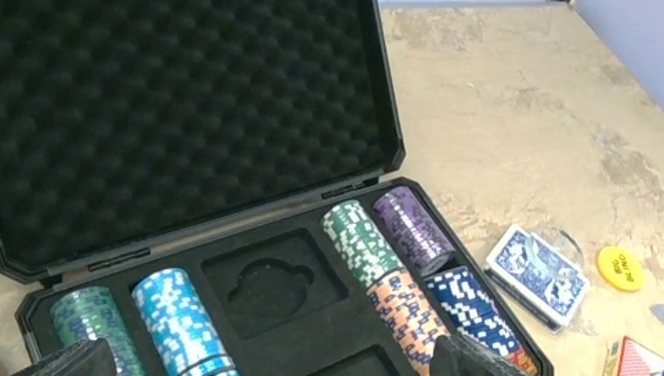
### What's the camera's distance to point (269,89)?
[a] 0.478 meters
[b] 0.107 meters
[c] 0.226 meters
a

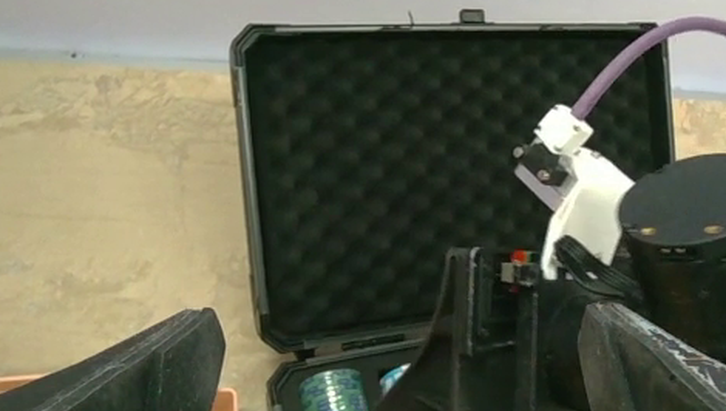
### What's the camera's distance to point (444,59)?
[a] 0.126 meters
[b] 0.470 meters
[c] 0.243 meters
b

